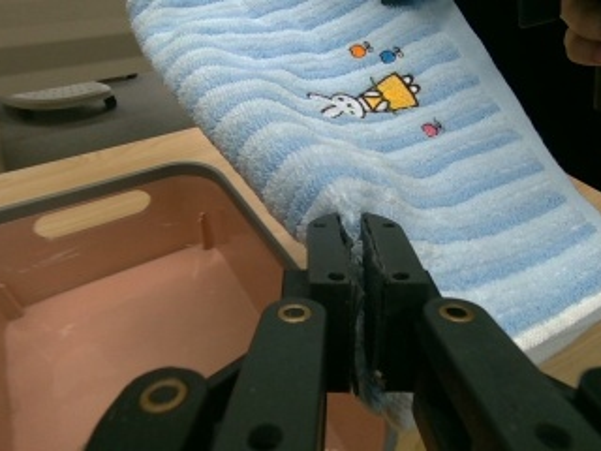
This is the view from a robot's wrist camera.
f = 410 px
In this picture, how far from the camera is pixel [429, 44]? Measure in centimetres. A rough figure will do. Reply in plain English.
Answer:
The distance from the camera to pixel [429, 44] comes out to 21 centimeters.
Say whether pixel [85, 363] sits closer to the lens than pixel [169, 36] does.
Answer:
no
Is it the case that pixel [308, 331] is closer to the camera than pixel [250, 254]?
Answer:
yes
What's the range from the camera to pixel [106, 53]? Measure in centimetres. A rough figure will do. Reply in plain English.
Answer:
The z-distance from the camera to pixel [106, 53] is 130 centimeters.
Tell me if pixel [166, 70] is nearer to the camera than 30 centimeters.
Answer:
yes
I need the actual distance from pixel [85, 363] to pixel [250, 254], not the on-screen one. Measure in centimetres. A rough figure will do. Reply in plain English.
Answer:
The segment joining pixel [85, 363] and pixel [250, 254] has a length of 14 centimeters.
